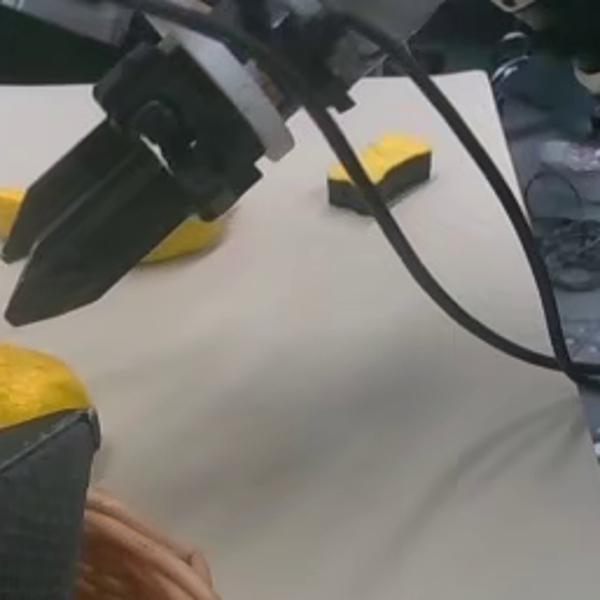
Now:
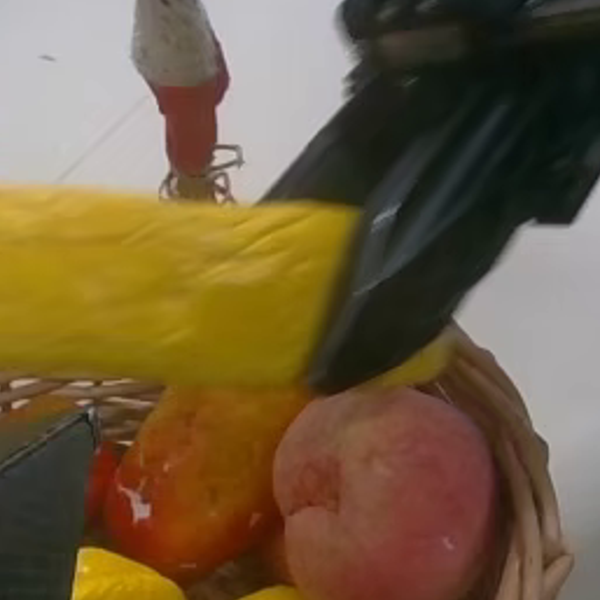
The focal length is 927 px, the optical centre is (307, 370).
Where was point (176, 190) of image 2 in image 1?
out of view
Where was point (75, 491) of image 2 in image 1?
on the gripper
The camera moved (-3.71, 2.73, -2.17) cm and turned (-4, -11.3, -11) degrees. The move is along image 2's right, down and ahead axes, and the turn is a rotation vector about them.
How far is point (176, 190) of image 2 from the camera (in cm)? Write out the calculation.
Same point in image 1: out of view, so can't triangulate
Depth ~ 24.8 cm
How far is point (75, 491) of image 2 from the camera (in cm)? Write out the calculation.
Same point in image 1: it moves with the camera, so can't triangulate
Depth ~ 9.6 cm
